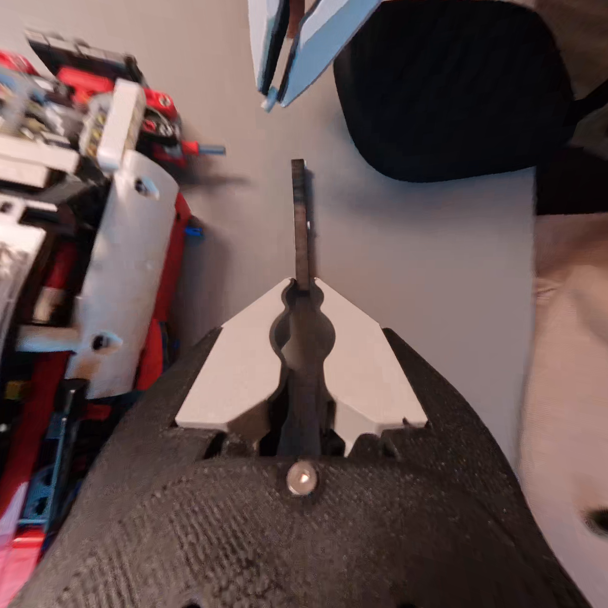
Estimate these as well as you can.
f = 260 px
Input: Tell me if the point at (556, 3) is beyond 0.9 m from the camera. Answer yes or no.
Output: Yes.
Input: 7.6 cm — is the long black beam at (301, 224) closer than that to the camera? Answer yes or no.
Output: No.
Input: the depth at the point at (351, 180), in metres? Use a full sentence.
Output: The point at (351, 180) sits 0.17 m from the camera.
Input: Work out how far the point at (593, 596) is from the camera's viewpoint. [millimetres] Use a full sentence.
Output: Along the camera's viewing axis, the point at (593, 596) is 136 mm out.
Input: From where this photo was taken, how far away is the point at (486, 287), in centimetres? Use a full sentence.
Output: The point at (486, 287) sits 18 cm from the camera.
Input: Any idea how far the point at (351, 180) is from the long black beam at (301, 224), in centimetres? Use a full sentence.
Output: Measured point to point, the point at (351, 180) and the long black beam at (301, 224) are 5 cm apart.
